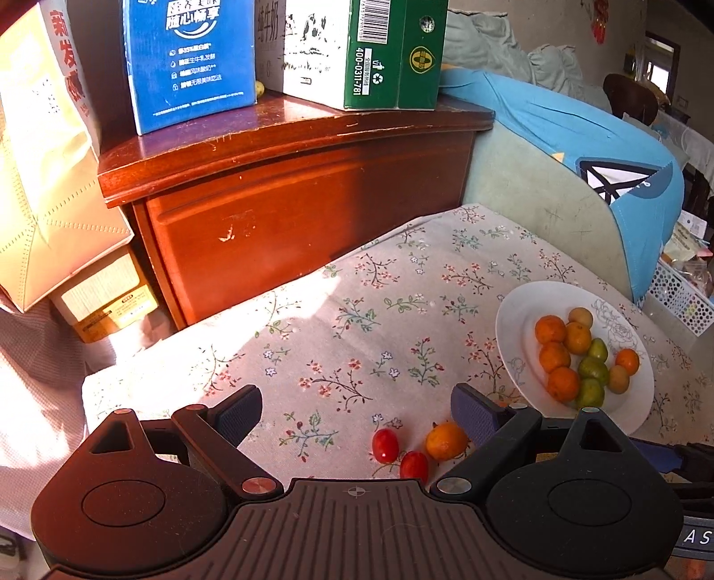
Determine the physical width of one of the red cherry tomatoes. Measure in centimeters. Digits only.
1.9
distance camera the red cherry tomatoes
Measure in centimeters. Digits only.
21.8
